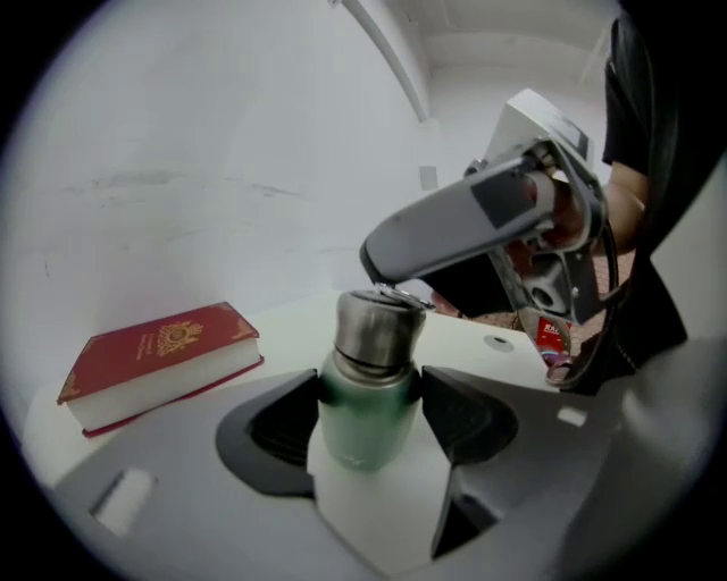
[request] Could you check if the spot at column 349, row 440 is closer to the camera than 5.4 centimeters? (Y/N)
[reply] N
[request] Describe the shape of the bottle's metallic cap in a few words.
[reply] Roughly cylindrical
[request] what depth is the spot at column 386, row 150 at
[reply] 74.7 centimeters
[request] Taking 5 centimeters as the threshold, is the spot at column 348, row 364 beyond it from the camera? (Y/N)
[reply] Y
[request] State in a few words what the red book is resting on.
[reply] A white tabletop
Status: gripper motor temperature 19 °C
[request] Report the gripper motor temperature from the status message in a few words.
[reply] 19 °C
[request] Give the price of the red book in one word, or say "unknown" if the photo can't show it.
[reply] Unknown
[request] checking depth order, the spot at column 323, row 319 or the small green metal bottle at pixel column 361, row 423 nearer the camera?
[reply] the small green metal bottle at pixel column 361, row 423
